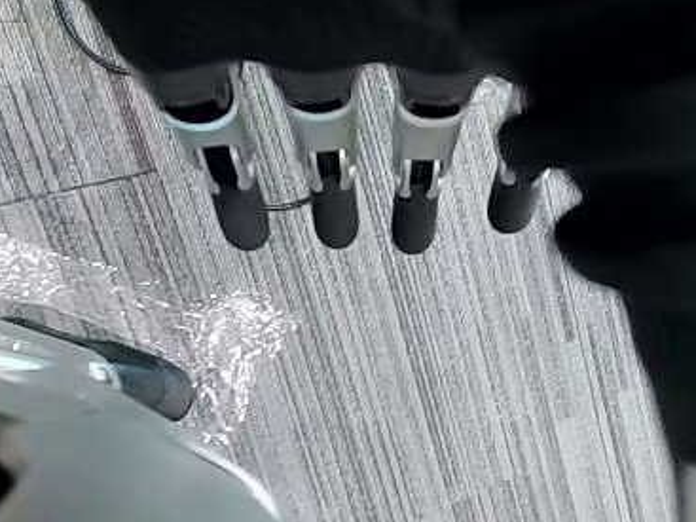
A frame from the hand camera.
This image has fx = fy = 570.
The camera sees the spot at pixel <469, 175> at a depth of 66.8 centimetres.
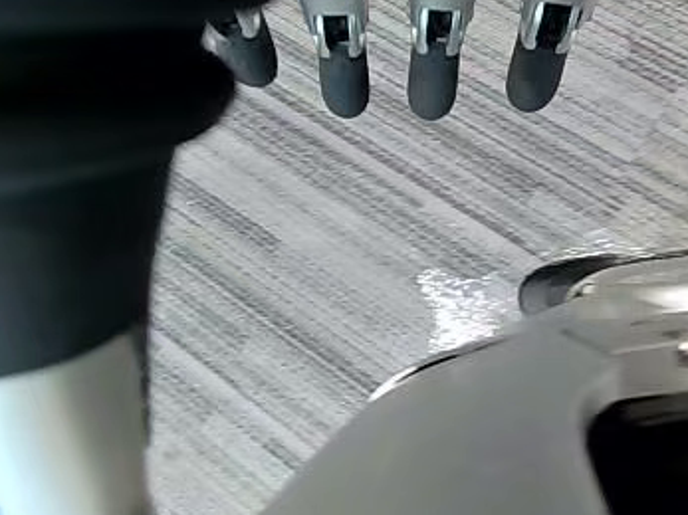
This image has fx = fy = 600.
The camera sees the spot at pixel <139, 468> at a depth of 7.3 centimetres.
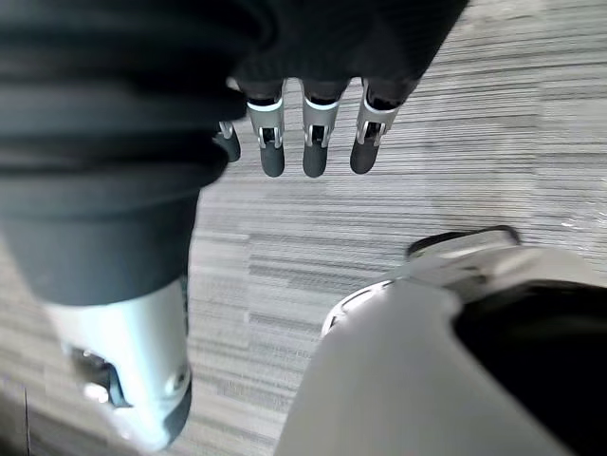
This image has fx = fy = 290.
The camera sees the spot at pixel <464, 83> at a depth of 54.3 centimetres.
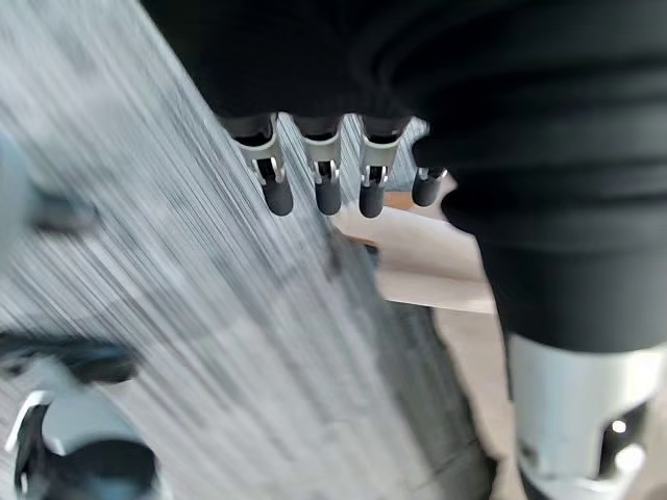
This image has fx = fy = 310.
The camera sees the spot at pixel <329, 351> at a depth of 76.7 centimetres.
